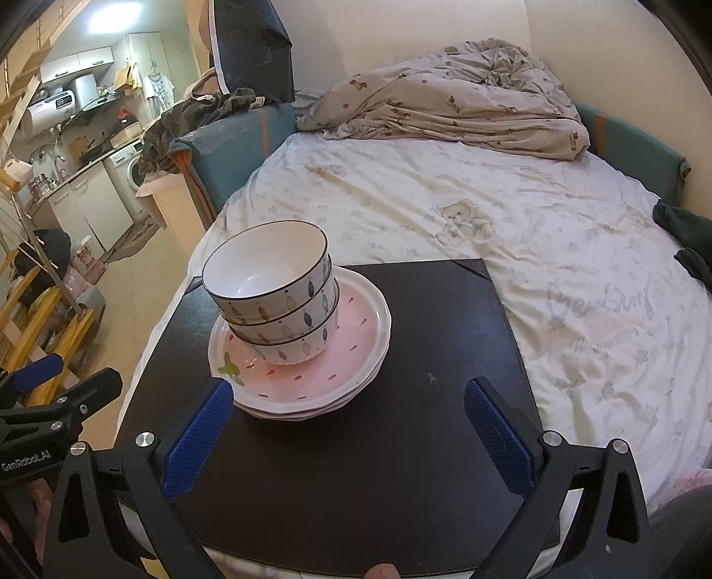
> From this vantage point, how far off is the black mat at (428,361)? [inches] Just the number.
11.3
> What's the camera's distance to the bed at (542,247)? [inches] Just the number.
15.2
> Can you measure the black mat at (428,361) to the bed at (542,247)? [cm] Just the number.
29.1
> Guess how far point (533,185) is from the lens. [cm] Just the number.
55.6
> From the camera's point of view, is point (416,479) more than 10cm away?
Yes.
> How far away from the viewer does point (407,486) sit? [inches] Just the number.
7.7
